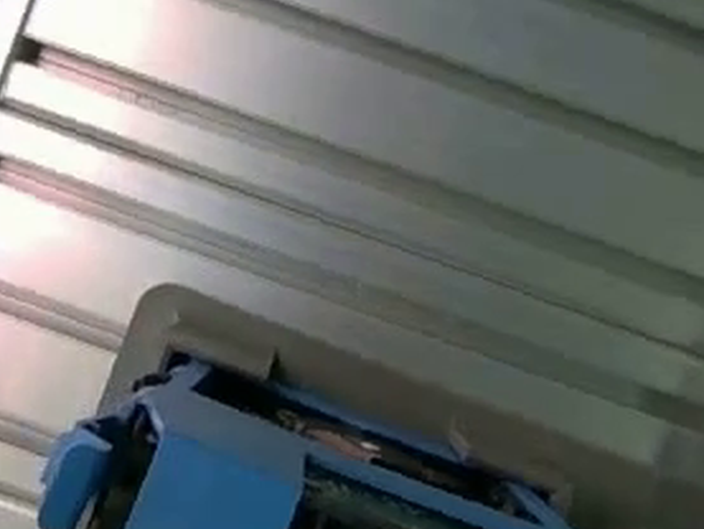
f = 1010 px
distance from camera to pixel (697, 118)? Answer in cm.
33.4 centimetres

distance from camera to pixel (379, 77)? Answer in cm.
33.0 centimetres

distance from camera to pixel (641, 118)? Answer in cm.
33.3 centimetres

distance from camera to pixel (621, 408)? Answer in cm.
33.4 centimetres

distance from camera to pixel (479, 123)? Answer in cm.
33.1 centimetres

